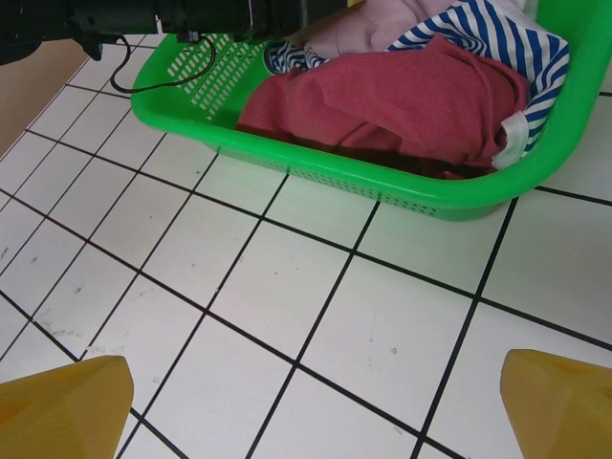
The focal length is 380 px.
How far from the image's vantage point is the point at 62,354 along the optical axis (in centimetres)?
36.9

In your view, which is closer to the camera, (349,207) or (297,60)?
(349,207)

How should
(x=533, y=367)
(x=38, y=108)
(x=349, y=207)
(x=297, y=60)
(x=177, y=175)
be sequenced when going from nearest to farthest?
(x=533, y=367)
(x=349, y=207)
(x=297, y=60)
(x=177, y=175)
(x=38, y=108)

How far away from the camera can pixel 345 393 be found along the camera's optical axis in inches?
10.50

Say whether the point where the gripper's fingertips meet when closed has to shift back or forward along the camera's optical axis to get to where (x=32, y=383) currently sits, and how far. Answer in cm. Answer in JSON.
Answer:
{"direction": "back", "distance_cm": 1.7}

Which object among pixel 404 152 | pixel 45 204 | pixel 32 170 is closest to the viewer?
pixel 404 152

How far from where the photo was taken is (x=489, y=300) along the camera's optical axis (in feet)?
0.861

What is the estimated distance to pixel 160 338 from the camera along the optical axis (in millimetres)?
339

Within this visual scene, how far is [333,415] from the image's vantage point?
0.862ft

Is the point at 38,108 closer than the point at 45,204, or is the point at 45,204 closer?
the point at 45,204

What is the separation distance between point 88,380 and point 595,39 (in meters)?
0.291

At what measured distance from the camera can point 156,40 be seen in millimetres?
595

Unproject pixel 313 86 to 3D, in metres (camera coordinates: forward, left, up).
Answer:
(0.252, -0.005, 0.098)

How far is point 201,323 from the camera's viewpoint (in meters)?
0.332

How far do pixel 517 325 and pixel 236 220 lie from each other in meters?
0.254

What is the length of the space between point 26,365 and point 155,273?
0.163m

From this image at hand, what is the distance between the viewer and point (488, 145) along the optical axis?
239 mm

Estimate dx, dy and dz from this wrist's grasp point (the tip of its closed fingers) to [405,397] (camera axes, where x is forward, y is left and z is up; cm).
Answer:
(16.0, -6.5, -7.6)

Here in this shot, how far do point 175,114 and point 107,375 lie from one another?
0.349 metres

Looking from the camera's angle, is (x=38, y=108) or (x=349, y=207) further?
(x=38, y=108)

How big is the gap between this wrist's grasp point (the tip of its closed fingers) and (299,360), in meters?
0.205

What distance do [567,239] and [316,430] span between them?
22.2 centimetres

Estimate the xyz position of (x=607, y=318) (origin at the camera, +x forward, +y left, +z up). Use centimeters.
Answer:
(23.5, -19.0, -5.4)

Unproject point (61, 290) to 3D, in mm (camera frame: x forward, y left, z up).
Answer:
(411, 268, -62)

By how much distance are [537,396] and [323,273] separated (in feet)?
0.783

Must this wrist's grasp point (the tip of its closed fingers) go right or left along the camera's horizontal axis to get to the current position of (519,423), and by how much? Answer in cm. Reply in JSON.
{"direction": "right", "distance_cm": 4.7}

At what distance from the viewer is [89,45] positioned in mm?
242
